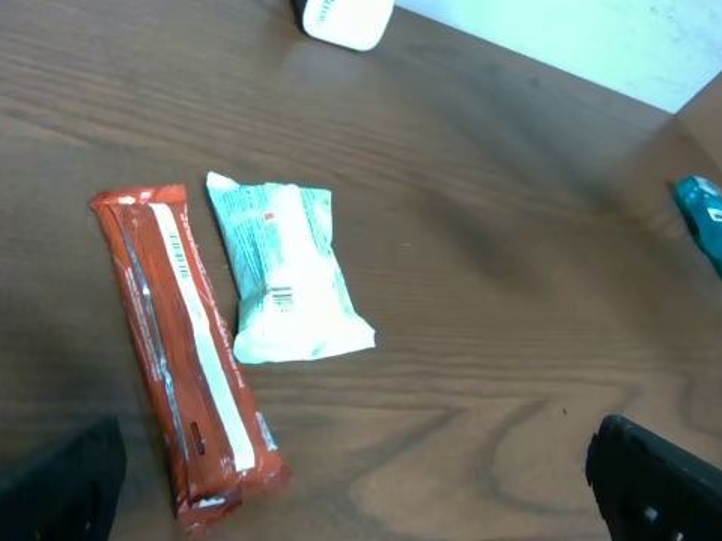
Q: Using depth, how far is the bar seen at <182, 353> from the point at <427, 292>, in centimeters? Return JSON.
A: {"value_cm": 18.5}
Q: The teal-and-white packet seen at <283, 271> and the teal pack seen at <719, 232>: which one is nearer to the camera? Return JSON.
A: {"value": "teal-and-white packet"}
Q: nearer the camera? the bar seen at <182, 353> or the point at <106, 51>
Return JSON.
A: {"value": "bar seen at <182, 353>"}
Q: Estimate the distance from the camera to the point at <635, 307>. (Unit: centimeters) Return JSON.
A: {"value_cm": 48.1}
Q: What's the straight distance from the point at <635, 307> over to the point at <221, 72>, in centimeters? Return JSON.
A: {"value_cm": 43.6}
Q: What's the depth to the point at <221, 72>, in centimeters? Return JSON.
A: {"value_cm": 38.1}
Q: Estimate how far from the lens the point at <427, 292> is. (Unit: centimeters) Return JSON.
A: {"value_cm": 35.4}
